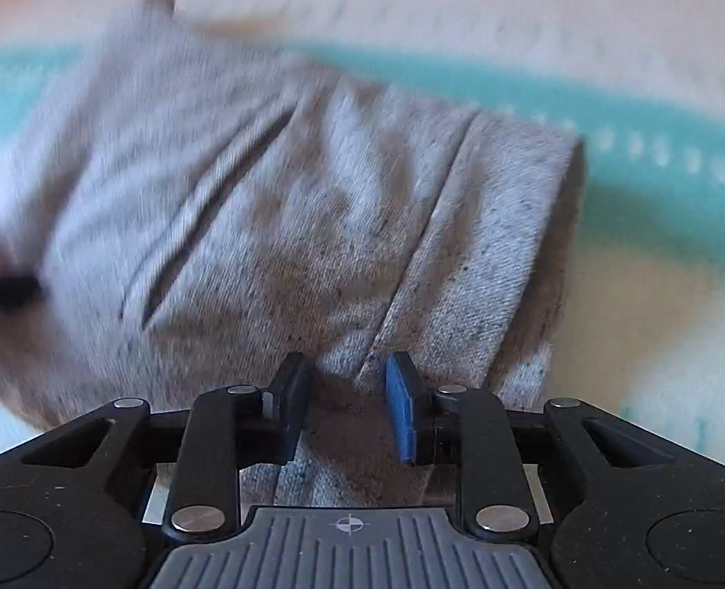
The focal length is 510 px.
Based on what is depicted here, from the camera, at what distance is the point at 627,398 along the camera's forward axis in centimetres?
19.9

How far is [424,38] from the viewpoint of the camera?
12.19 inches

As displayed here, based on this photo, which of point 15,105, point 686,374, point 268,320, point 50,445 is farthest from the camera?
point 15,105

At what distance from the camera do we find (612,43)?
11.58 inches

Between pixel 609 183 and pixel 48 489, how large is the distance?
0.271 m

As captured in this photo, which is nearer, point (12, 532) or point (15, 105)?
point (12, 532)

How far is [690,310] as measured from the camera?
21.2 centimetres

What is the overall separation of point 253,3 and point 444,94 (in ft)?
0.572

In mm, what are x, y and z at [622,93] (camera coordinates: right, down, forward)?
(162, -121, 278)

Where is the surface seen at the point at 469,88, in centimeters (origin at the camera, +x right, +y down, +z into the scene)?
(6.5, -12.2, 29.0)

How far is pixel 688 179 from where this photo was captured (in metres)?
0.247

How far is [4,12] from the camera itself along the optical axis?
0.413 metres

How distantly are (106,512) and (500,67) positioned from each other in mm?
315

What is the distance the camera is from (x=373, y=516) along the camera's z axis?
6.3 centimetres

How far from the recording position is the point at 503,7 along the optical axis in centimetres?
31.3

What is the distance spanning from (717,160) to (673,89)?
2.34 inches

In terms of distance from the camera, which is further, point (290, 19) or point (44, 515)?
point (290, 19)

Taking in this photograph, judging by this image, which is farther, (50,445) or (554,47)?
(554,47)

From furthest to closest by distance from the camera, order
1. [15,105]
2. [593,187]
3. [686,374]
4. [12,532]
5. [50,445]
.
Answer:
[15,105] → [593,187] → [686,374] → [50,445] → [12,532]

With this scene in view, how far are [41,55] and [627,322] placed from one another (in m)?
0.475

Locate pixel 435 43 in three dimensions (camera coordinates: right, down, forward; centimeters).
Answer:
(4.8, -16.0, 30.7)

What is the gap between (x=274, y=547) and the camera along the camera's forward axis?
0.185 ft

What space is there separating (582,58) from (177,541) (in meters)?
0.340
